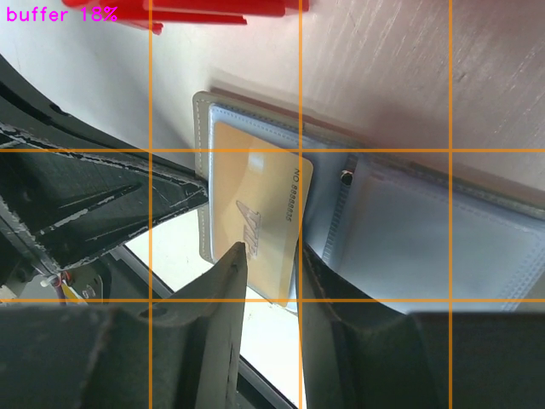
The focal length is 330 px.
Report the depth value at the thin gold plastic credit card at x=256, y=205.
16.2 centimetres
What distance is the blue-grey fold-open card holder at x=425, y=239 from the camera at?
12.1 centimetres
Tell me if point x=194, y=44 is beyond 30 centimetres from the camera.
no
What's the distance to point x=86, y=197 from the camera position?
15.5 centimetres
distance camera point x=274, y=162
14.5 centimetres
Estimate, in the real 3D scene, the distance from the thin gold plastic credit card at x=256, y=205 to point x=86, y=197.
7.9 centimetres
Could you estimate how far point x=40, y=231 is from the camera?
14.6 centimetres
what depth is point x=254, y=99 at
15.0 centimetres
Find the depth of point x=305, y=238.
15.3 centimetres
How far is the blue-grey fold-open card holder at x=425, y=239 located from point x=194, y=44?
13.2 centimetres
